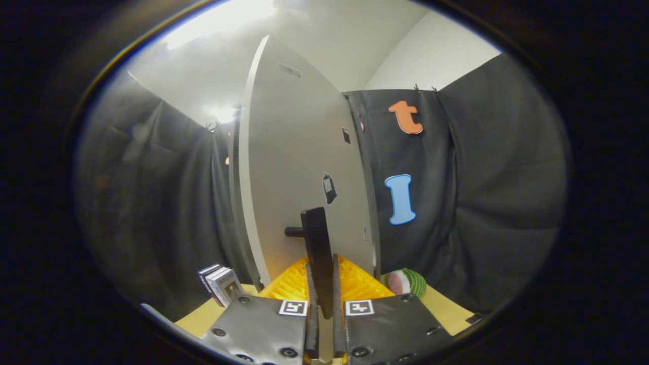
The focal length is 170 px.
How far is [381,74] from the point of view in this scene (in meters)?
1.577

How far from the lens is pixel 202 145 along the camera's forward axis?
967mm

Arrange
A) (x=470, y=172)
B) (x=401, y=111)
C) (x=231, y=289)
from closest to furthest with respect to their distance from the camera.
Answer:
(x=231, y=289) → (x=470, y=172) → (x=401, y=111)

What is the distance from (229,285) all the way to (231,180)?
1.941 ft

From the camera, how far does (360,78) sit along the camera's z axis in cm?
187.2

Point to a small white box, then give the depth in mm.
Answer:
(223, 285), 499 mm

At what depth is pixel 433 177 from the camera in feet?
2.786

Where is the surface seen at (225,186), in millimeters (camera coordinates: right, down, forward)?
(-756, -19, 1046)

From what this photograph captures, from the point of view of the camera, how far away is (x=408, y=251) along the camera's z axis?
867mm

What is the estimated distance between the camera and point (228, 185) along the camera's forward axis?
104.9 centimetres

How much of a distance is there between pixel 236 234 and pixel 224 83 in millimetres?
2005

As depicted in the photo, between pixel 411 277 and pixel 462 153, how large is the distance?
870 millimetres

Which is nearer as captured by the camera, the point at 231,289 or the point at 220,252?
the point at 231,289

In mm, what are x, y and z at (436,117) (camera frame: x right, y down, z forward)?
(716, -546, 843)

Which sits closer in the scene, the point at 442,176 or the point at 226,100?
the point at 442,176

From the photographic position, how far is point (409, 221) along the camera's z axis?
0.868 metres

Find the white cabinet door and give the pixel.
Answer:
(299, 167)

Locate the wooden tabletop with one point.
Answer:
(201, 317)

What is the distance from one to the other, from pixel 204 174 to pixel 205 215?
0.348 metres

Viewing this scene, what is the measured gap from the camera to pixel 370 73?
67.94 inches
